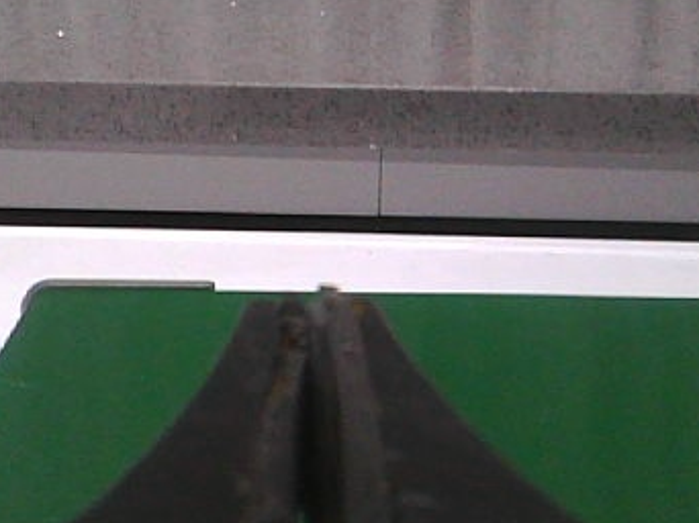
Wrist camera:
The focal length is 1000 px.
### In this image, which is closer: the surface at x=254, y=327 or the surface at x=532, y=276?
The surface at x=254, y=327

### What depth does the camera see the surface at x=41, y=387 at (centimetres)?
36.0 centimetres

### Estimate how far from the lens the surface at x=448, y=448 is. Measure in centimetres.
8.3 centimetres

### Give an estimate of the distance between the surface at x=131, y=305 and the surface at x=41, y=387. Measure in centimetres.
6.0 centimetres

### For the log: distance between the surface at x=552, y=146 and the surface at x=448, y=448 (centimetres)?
54.1 centimetres

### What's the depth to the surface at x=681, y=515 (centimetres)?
31.0 centimetres

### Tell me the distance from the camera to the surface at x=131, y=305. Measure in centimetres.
41.0 centimetres

